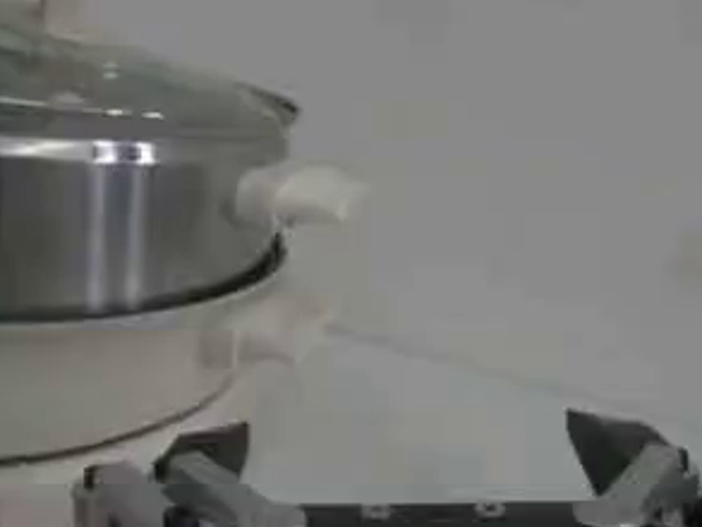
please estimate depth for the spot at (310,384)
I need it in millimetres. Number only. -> 603
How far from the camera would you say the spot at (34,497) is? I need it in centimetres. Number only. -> 28.9
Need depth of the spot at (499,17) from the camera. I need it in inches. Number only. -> 24.2
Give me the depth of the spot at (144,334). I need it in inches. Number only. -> 11.6
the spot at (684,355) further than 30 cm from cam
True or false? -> True.
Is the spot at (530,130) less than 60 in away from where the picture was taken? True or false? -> True.
